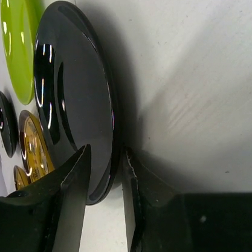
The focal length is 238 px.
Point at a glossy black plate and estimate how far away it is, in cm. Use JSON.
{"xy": [68, 86], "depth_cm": 19.7}
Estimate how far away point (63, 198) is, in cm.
7.5
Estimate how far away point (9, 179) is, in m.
0.746
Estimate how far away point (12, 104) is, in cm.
47.9
